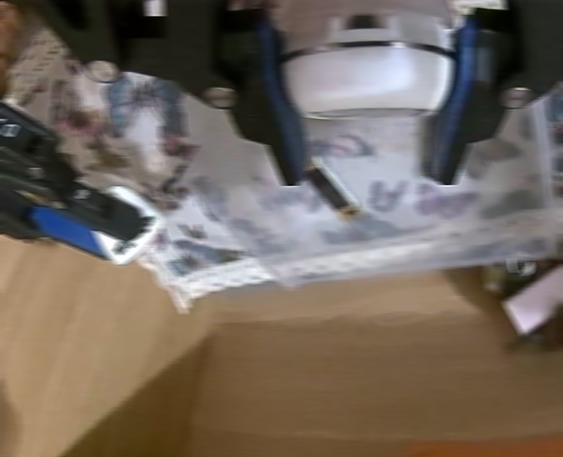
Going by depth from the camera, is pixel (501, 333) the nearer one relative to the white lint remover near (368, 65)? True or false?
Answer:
false
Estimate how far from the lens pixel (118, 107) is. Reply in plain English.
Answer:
Looking through the camera, pixel (118, 107) is about 0.335 m away.
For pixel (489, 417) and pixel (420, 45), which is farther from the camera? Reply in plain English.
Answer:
Of pixel (489, 417) and pixel (420, 45), the one with the larger depth is pixel (489, 417).
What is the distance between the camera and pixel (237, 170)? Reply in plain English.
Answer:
The depth of pixel (237, 170) is 0.393 m.
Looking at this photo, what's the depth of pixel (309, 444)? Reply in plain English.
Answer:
The camera's distance to pixel (309, 444) comes out to 0.412 m.
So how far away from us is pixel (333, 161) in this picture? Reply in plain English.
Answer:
Seen from the camera, pixel (333, 161) lies at a depth of 0.353 m.
